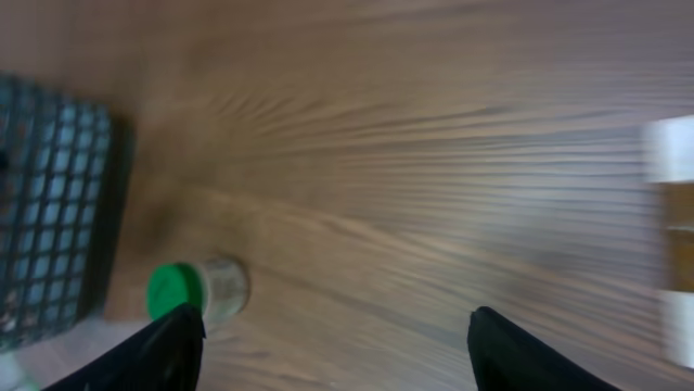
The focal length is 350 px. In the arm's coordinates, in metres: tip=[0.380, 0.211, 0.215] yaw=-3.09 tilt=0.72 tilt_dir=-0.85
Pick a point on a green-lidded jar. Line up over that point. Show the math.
Green-lidded jar: at (206, 284)
Spot straight below the gripper: (474, 264)
Error right in the image ~ -0.253 m
Error up in the image ~ -0.027 m
Image right, in the arm's axes = (cos(yaw), sin(yaw)) = (cos(-3.09), sin(-3.09)) = (-0.999, -0.052)
Image up, in the arm's axes = (-sin(yaw), cos(yaw)) = (0.052, -0.999)
Move = error right * image right + error up * image up = -0.253 * (-0.999, -0.052) + (-0.027) * (0.052, -0.999) = (0.251, 0.040) m
New position = tip + move = (0.380, 0.211) + (0.251, 0.040) = (0.631, 0.251) m
Length of the move = sqrt(0.251**2 + 0.040**2) = 0.254 m
Lined up before moving (within 0.02 m)? 0.254 >= 0.02, so no
